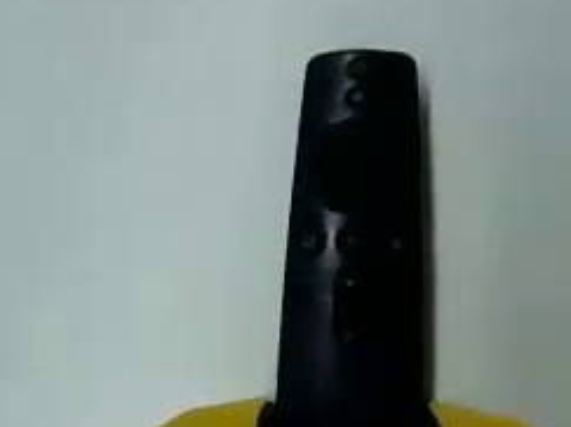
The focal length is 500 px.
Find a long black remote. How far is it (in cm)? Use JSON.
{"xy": [346, 411], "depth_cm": 10.5}
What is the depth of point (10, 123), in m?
0.175
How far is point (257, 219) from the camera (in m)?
0.156
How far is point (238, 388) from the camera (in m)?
0.131
